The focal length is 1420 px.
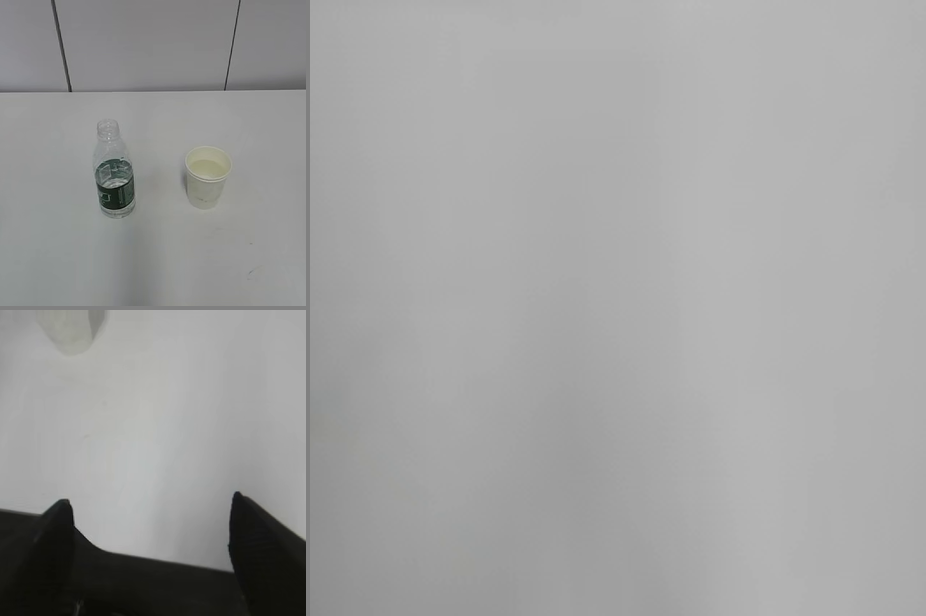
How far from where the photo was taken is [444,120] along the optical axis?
339 mm

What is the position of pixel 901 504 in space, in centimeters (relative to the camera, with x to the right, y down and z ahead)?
(6.4, 4.3, 32.6)

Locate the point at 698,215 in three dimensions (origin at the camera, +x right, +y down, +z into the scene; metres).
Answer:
(0.019, -0.022, 0.339)

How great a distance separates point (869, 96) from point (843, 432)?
0.085 meters

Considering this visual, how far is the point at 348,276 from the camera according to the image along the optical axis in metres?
0.327

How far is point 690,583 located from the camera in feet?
1.039

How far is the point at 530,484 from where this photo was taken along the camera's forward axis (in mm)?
319

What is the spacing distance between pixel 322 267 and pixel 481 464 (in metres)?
0.057

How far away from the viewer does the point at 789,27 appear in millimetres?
355

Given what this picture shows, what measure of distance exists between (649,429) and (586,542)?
2.8 centimetres

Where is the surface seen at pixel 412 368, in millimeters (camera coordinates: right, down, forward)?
(-45, 13, 323)

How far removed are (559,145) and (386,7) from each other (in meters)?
0.056

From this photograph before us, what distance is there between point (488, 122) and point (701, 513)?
104mm

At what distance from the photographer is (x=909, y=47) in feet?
1.171

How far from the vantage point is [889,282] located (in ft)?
1.113

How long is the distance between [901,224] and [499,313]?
3.91 inches

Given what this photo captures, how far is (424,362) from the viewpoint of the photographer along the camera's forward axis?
32.4 centimetres

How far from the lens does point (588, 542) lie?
31.7cm
